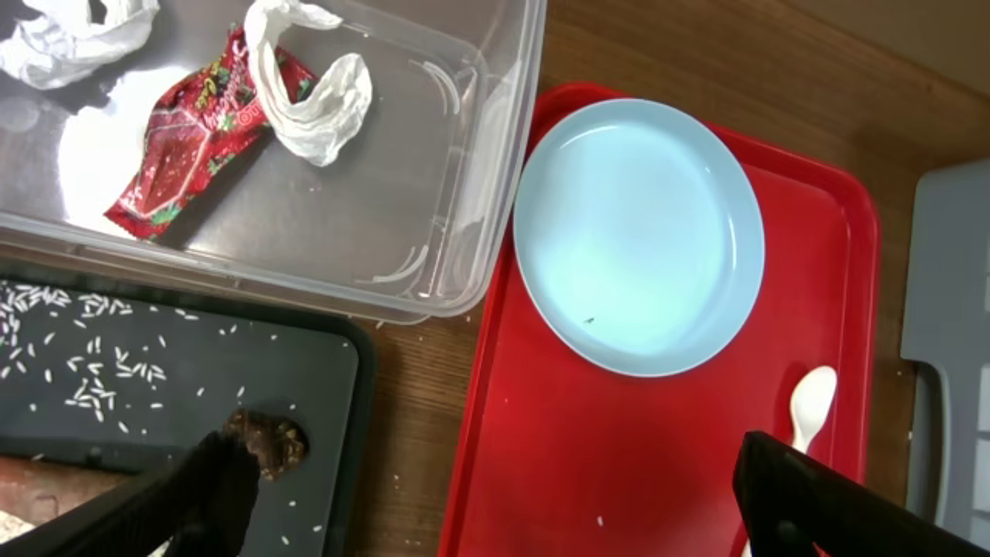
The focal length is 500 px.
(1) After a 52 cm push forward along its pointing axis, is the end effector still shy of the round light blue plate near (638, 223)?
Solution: no
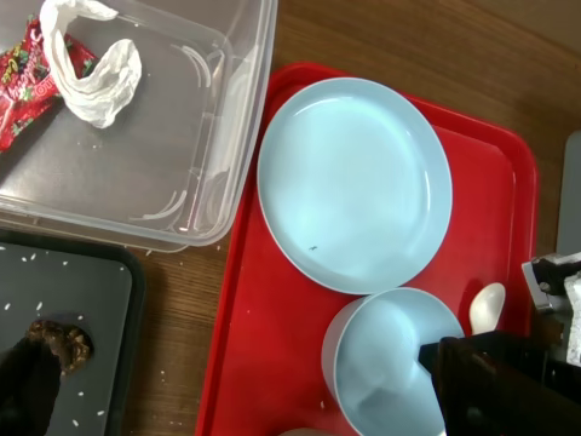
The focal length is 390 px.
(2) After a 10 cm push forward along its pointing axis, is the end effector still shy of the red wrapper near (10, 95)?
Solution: yes
